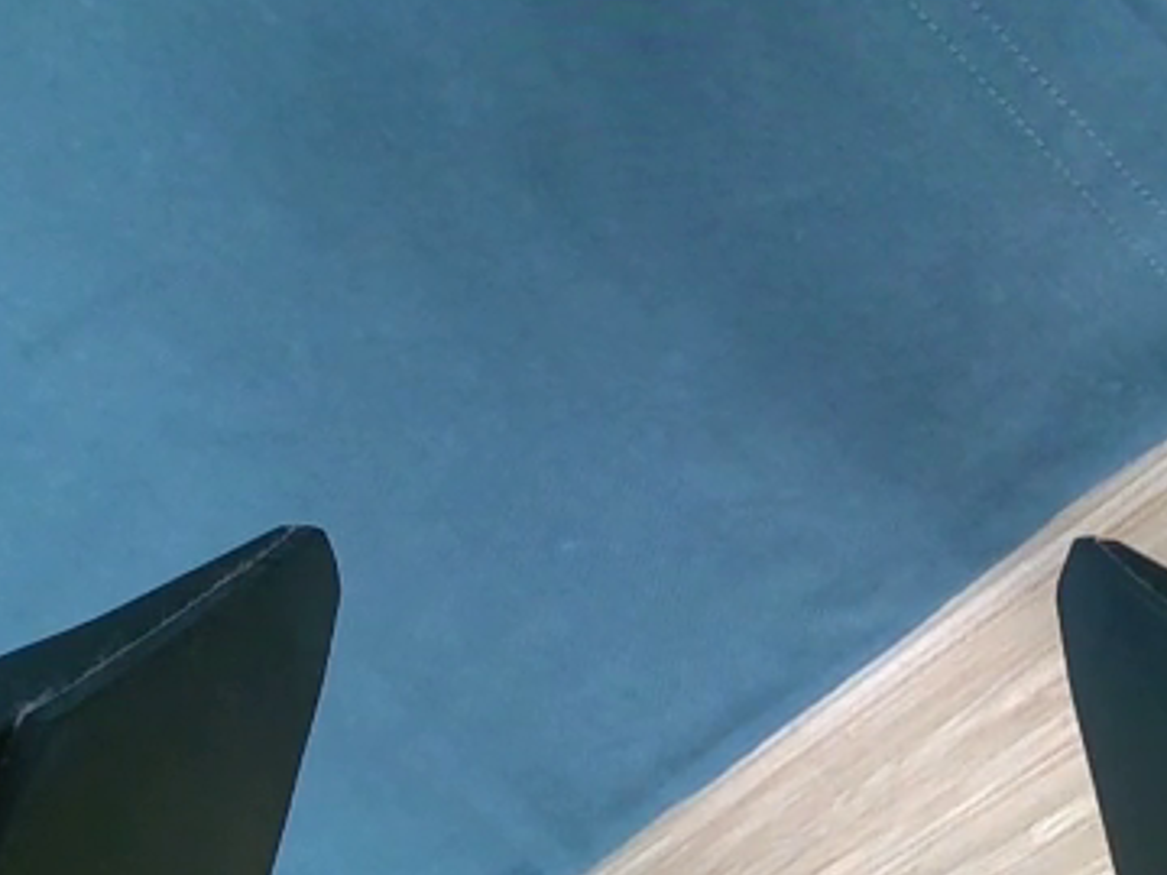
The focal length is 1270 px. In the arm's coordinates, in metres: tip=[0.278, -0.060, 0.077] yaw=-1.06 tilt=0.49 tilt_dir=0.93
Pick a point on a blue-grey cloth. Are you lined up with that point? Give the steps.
Blue-grey cloth: at (536, 115)
Going straight down, the gripper lands at: (780, 364)
Offset right in the picture ~ -0.039 m
Offset up in the picture ~ 0.039 m
Picture right, in the arm's axes = (cos(yaw), sin(yaw)) = (cos(-1.06), sin(-1.06)) = (0.489, -0.872)
Picture up, in the arm's axes = (-sin(yaw), cos(yaw)) = (0.872, 0.489)
Move = offset right * picture right + offset up * picture up = -0.039 * (0.489, -0.872) + 0.039 * (0.872, 0.489) = (0.015, 0.053) m
New position = tip + move = (0.278, -0.060) + (0.015, 0.053) = (0.293, -0.007) m
Length of the move = sqrt(0.015**2 + 0.053**2) = 0.055 m
Lined up (within 0.02 m)? 0.055 >= 0.02, so no
